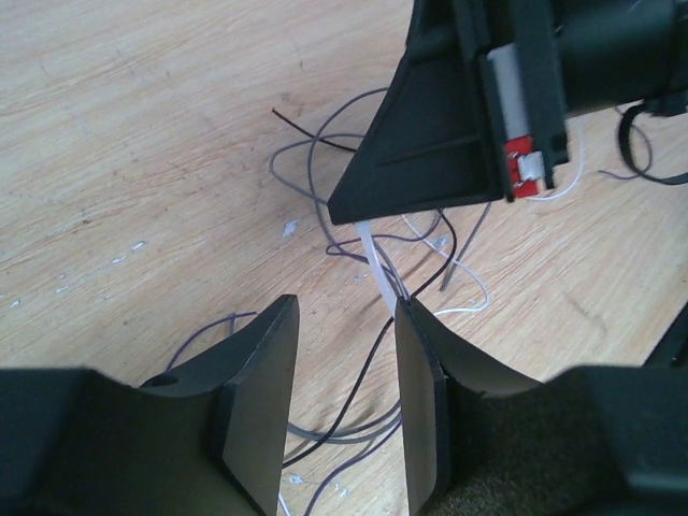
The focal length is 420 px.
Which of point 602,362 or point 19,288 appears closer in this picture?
point 19,288

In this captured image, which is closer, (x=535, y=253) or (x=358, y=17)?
(x=535, y=253)

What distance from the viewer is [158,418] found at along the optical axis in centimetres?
4.7

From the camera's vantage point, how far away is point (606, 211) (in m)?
0.367

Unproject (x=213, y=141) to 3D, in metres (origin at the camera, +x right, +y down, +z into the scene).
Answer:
(-0.105, -0.095, 0.337)

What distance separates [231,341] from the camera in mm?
99

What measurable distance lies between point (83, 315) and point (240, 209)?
12.5 cm

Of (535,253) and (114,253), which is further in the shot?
(535,253)

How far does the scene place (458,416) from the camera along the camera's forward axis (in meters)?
0.064

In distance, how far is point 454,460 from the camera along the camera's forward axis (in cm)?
6.7

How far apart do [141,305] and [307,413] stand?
0.422 feet

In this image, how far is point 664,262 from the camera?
353mm

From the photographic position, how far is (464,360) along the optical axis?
0.087 metres

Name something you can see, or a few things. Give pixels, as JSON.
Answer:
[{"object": "black wire", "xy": [366, 367]}, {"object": "thin pale zip tie", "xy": [376, 268]}]

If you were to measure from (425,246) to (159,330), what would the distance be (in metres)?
0.197

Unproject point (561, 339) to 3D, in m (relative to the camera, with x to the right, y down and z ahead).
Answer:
(0.161, 0.059, 0.309)

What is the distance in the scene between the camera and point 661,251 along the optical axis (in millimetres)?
358

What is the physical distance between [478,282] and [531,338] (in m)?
0.055
